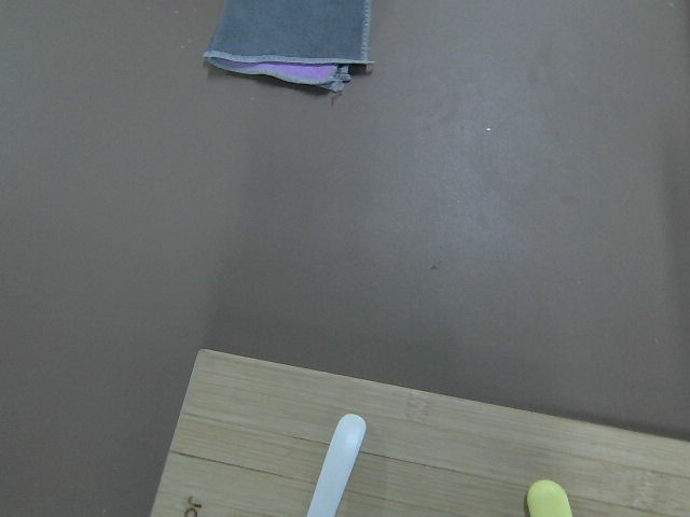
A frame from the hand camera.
Input: When you look at this picture and think about how far things are from the camera, which would you say is nearer, the surface at (277, 60) or the surface at (417, 366)?
Output: surface at (417, 366)
Input: When you look at this picture and think about how far things are from the camera, which would you say is nearer, the surface at (202, 407) or the surface at (60, 103)?
Output: surface at (202, 407)
Input: From this vantage point, how far off is the surface at (157, 369)? (in inches) Leave out the unit.
Output: 13.1
Input: If I'm looking through this camera, how far away is the surface at (170, 310)? (in inches) Leave out the unit.
Output: 13.7
